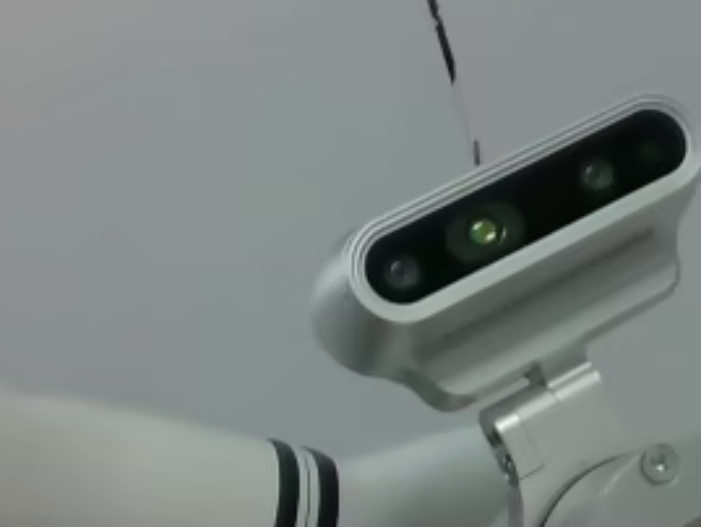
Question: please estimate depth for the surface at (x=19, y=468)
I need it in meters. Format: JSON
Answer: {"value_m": 0.395}

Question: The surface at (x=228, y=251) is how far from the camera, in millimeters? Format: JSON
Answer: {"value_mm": 781}

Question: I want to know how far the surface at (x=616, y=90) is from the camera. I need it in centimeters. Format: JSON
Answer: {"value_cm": 76.1}

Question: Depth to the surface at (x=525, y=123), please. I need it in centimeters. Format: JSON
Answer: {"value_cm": 76.6}

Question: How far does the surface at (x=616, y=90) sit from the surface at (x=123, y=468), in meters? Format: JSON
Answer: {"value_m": 0.420}

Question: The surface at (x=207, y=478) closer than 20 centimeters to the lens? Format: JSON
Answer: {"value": false}

